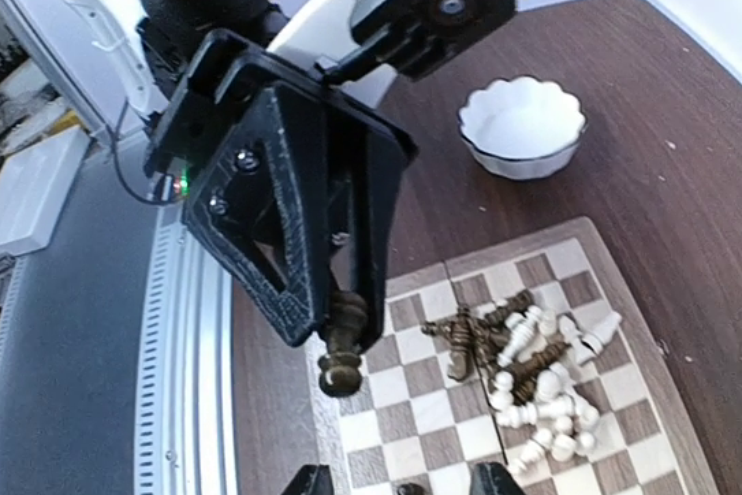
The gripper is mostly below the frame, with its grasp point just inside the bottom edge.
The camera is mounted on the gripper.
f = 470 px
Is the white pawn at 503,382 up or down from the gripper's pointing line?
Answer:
Down
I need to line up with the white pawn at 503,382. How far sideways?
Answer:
7.5 centimeters to the right
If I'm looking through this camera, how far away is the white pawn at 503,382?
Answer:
Approximately 30.8 centimeters
